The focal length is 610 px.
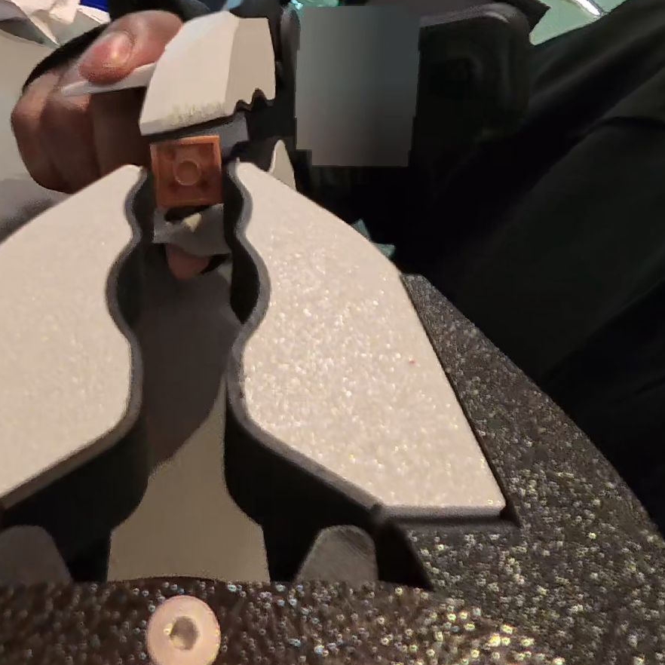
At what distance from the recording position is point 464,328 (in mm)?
93

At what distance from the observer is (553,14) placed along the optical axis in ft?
15.569

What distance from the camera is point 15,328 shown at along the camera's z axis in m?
0.077

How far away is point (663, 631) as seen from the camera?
0.220 feet

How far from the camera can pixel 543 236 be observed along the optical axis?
1.168 feet

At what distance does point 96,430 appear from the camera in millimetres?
68

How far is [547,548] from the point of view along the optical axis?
70mm

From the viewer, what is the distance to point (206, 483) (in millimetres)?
228

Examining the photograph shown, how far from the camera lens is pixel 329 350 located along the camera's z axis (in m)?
0.084
